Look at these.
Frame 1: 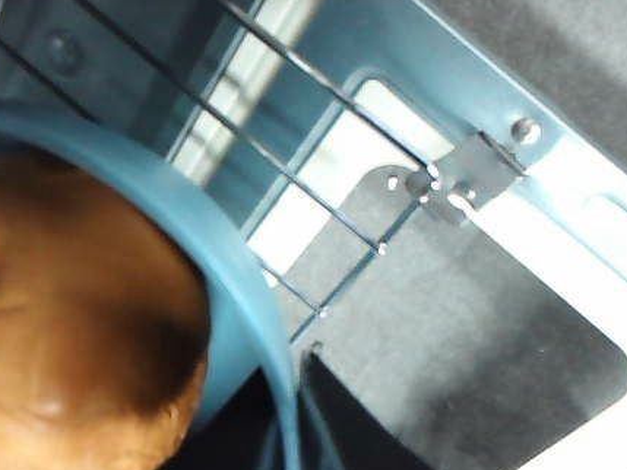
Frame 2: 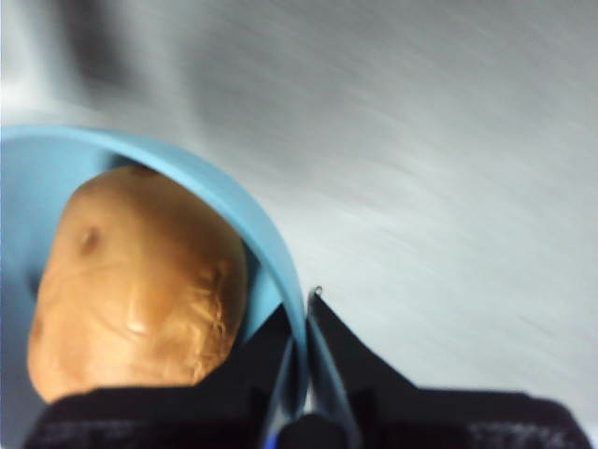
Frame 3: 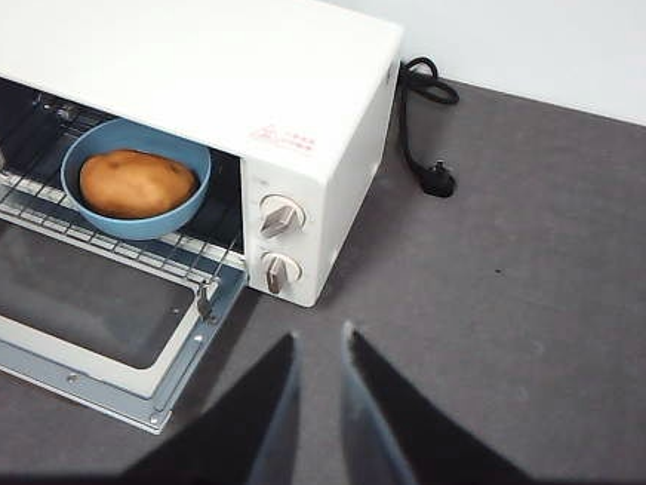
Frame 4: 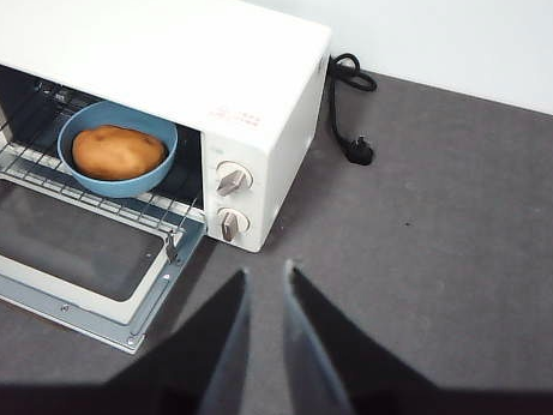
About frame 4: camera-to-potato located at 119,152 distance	541 millimeters.
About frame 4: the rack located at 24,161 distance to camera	662 millimeters.
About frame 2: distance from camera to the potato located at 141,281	113 millimeters.
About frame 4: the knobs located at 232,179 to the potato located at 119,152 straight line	123 millimeters.
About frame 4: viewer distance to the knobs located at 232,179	510 millimeters.
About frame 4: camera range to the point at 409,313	621 millimeters.
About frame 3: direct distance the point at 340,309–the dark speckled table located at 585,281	258 millimeters.
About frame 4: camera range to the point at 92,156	540 millimeters.
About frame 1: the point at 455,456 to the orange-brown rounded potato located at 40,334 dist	192 millimeters.
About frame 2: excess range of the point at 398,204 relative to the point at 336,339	124 millimeters.
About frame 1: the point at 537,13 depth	188 millimeters.
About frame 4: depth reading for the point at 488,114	843 millimeters.
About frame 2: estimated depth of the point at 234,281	130 millimeters.
